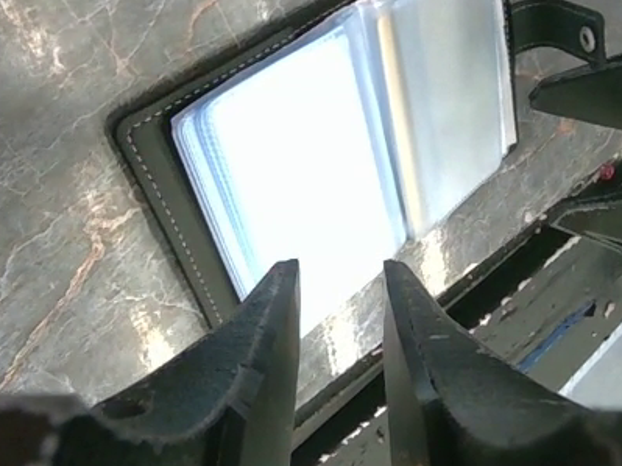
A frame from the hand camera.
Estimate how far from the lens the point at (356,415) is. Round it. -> Roughly 0.30 m from the viewpoint.
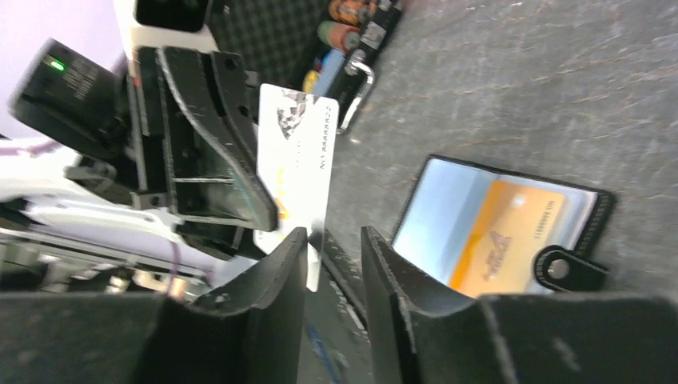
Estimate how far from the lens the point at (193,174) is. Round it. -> Roughly 0.21 m from the viewpoint.
